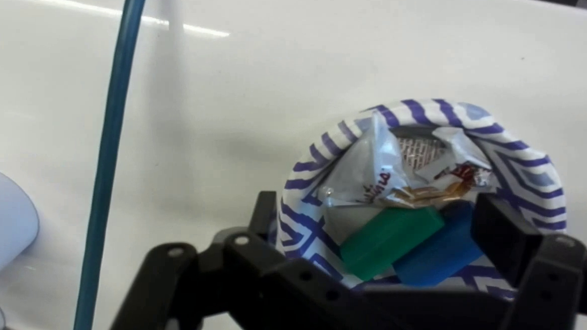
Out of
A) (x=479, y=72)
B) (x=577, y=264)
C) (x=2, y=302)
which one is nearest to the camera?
(x=577, y=264)

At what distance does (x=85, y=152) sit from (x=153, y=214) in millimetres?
60

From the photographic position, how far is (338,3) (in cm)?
18.8

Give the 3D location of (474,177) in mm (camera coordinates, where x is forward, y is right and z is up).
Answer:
(183, 91, -6)

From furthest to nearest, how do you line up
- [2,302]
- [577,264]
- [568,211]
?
[2,302]
[568,211]
[577,264]

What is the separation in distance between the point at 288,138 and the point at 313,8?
0.073m

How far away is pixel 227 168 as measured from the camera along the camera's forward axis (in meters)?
0.237

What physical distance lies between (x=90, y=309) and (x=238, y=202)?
0.100 metres

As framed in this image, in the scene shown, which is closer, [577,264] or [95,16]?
[577,264]

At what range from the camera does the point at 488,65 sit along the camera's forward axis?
19.0cm

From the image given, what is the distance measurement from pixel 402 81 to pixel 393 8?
3.8 cm

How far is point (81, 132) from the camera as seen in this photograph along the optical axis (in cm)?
24.4

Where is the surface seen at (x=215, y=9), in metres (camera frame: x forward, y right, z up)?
(0.198, -0.042, 0.083)

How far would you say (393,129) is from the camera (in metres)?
0.180

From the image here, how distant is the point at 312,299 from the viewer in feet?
0.271

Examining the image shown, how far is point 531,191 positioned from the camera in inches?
7.15

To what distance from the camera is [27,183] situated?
0.269 metres

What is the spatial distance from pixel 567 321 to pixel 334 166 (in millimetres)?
134

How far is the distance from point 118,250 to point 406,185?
0.708ft

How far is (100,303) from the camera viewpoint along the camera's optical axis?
12.05 inches

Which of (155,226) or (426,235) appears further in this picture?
(155,226)

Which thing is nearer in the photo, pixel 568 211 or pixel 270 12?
pixel 270 12

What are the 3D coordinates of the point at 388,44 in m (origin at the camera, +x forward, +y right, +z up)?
(0.193, 0.050, 0.063)
